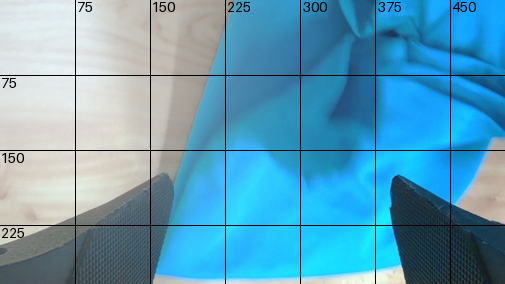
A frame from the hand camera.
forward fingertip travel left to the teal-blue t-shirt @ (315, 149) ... 54 mm
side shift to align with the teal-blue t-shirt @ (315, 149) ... right by 20 mm
